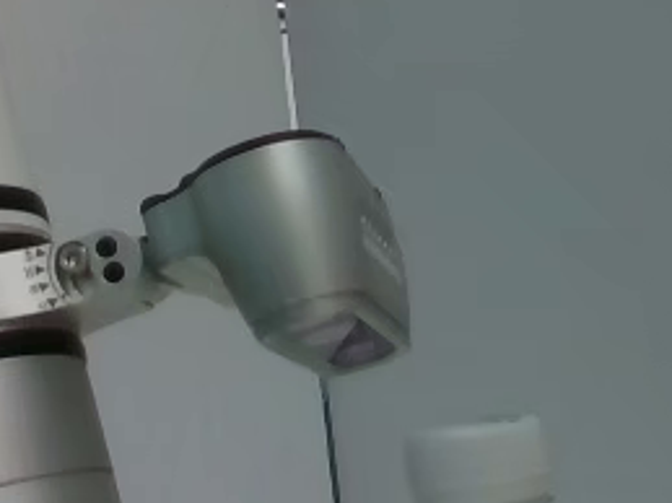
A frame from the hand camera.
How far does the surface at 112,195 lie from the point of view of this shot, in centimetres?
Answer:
approx. 88.5 centimetres
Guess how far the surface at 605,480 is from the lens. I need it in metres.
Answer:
approx. 0.738 metres
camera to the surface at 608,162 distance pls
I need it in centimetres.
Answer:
approx. 71.5 centimetres
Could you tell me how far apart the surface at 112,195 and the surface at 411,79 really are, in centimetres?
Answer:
approx. 18.0 centimetres
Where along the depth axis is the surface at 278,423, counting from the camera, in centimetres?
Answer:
approx. 92.6 centimetres
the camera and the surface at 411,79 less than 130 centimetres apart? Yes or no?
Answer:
yes
